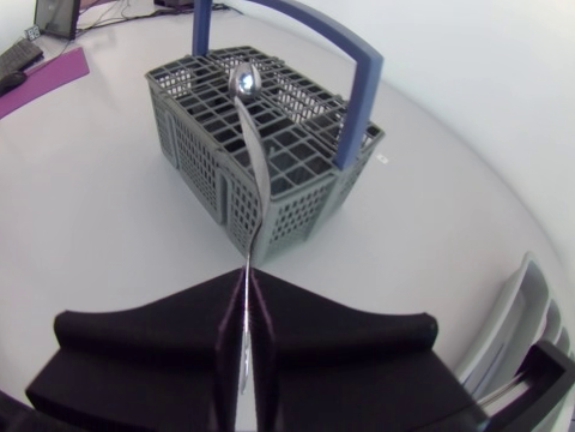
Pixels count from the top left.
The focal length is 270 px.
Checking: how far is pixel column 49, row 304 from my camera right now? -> Approximately 0.194 m
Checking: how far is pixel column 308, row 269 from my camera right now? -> Approximately 0.284 m
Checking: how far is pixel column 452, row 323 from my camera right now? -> Approximately 0.276 m
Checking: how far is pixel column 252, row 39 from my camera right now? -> Approximately 0.605 m
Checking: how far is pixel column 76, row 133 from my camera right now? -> Approximately 0.325 m
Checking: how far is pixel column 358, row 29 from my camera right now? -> Approximately 0.551 m
